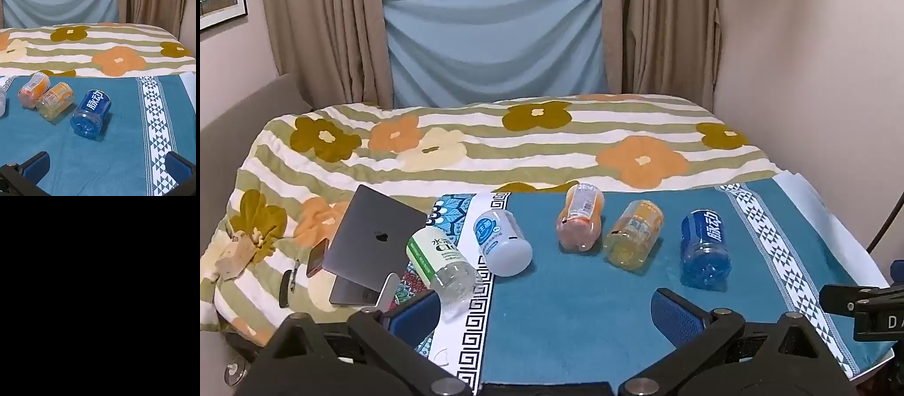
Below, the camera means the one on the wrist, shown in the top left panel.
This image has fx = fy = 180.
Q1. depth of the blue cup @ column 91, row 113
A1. about 33.9 cm

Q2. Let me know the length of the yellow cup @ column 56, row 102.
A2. about 9.4 cm

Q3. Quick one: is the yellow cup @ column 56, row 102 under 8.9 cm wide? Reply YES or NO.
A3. YES

